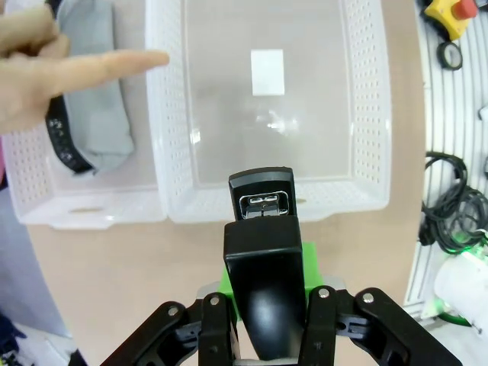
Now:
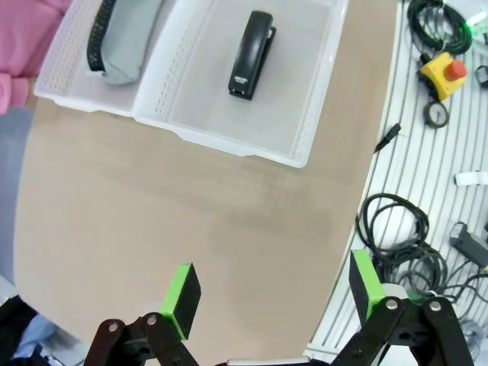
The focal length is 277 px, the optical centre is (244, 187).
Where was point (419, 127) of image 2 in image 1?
[437, 73]
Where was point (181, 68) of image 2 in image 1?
[185, 117]
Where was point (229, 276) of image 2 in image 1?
hidden
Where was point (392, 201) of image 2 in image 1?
[430, 158]
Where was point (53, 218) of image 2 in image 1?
[111, 318]
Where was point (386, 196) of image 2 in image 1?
[425, 156]
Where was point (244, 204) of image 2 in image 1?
[315, 240]
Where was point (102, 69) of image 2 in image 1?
[88, 166]
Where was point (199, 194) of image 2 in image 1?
hidden
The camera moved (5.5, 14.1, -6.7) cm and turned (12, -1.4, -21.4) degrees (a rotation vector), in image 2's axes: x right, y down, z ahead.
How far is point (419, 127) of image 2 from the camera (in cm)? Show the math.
Same point in image 1: (437, 73)
Lens distortion: too large to triangulate
Estimated depth ≈ 48.0 cm
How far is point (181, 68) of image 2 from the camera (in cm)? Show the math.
Same point in image 1: (185, 117)
Lens distortion: too large to triangulate
Estimated depth ≈ 36.9 cm
